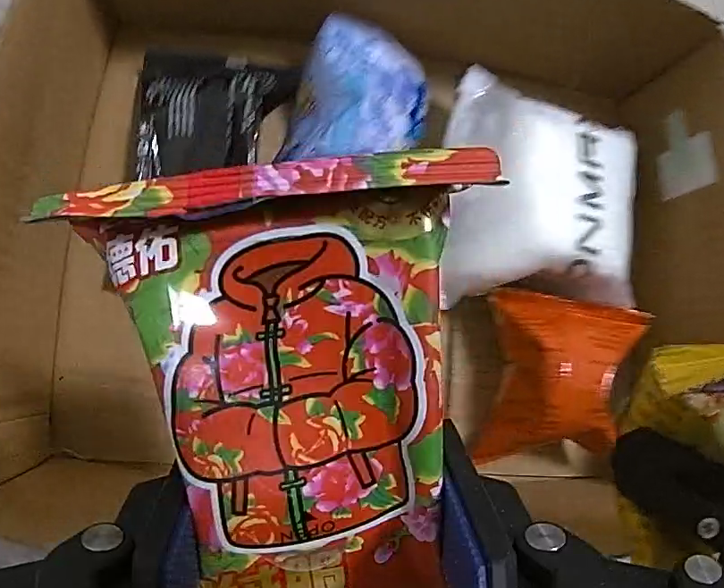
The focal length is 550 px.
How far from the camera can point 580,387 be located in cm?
23.7

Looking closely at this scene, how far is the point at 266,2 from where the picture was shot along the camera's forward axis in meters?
0.257

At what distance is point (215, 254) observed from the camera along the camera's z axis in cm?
9.0

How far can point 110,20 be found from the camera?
10.04 inches

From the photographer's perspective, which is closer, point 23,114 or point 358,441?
point 358,441

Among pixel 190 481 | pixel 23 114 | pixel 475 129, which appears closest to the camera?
pixel 190 481

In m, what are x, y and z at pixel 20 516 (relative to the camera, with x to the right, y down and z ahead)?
(-0.115, 0.078, 0.151)

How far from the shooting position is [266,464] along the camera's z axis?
0.296ft

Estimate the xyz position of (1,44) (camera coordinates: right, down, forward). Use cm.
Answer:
(-13.4, -9.5, 16.0)

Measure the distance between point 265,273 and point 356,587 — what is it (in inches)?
2.35

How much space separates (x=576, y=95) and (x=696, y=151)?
0.310 ft

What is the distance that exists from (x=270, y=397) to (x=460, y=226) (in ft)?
0.556

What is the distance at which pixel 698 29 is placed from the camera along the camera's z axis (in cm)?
23.2

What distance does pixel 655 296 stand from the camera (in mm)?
281

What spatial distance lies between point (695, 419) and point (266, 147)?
233 mm

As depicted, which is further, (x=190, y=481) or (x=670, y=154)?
(x=670, y=154)

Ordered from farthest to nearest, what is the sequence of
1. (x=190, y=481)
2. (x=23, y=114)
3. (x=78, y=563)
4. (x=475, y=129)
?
(x=475, y=129) → (x=23, y=114) → (x=190, y=481) → (x=78, y=563)

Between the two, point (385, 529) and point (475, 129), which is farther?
point (475, 129)

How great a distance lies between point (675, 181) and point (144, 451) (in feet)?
1.032

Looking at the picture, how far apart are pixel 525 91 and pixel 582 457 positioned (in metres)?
0.217

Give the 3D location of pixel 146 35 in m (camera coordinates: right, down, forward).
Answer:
(-0.119, -0.147, 0.269)

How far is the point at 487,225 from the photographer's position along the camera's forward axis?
237mm

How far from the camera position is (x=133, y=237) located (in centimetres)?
8.8
